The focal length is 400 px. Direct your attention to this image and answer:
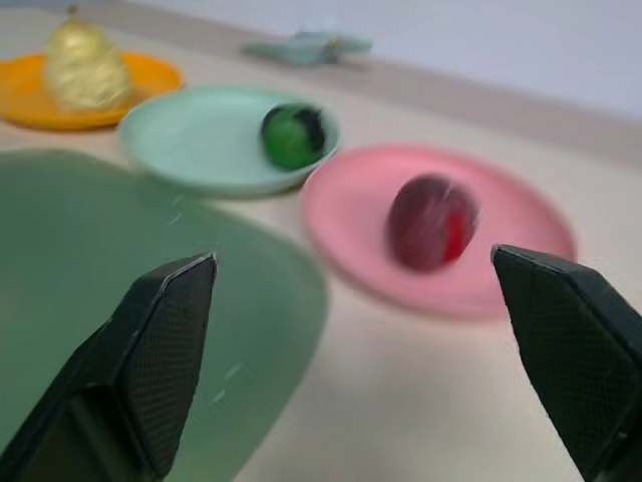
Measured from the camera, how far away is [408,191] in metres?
0.260

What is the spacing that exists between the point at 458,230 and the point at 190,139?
0.854 feet

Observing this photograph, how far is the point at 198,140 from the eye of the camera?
37.4cm

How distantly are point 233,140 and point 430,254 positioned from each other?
0.731 feet

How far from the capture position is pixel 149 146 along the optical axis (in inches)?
14.15

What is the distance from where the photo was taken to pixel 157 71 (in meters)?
0.477

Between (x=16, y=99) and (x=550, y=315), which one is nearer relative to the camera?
(x=550, y=315)

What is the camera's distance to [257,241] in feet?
0.895

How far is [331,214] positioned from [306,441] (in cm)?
16.3

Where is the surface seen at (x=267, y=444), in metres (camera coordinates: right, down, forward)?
(-0.021, 0.090, 0.173)

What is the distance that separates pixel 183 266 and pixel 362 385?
143mm

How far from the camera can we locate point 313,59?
0.604 metres

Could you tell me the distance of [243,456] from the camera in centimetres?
16.9

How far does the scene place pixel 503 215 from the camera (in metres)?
0.304

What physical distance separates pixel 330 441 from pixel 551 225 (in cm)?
22.2

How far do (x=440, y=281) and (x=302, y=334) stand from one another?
9.6 centimetres

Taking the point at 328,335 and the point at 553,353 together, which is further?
the point at 328,335

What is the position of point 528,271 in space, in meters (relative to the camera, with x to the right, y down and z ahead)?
(0.046, 0.007, 0.085)

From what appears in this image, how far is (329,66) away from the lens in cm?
59.2

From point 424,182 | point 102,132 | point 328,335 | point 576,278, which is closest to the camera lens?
point 576,278

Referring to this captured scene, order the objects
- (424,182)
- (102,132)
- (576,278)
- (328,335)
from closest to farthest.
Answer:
(576,278) → (328,335) → (424,182) → (102,132)

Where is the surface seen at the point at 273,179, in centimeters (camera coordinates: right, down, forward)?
(-3.3, -4.7, 30.8)

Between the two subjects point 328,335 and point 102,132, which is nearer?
point 328,335
